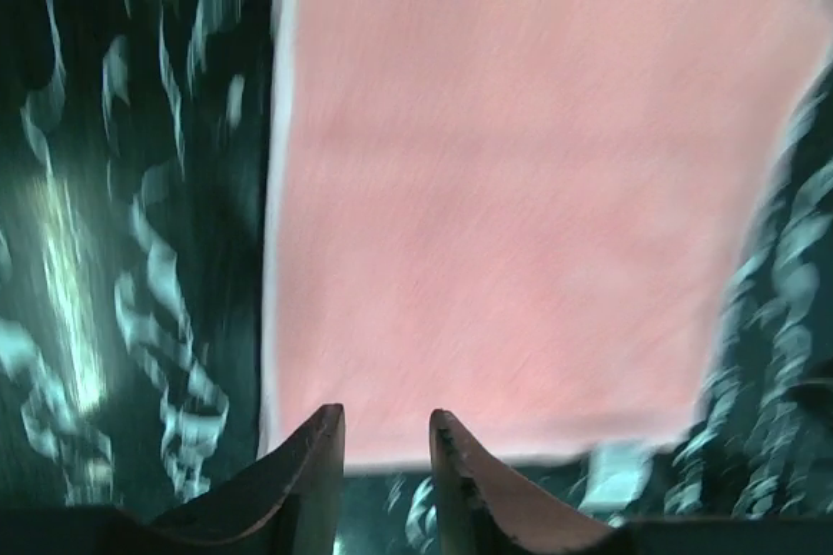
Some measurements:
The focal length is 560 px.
Measured at the fingertips, my distance to the pink towel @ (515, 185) is 143 mm.
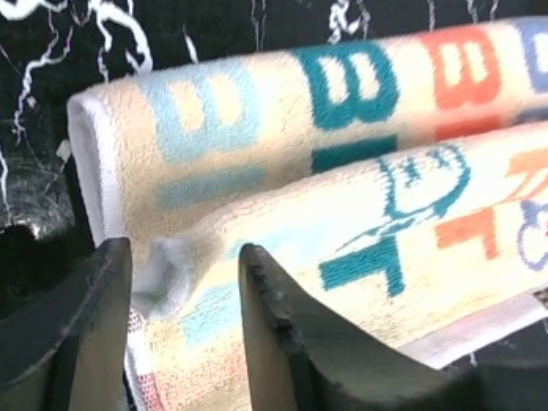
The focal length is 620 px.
Measured at the fingertips, my distance to the lettered towel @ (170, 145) is 42 mm.
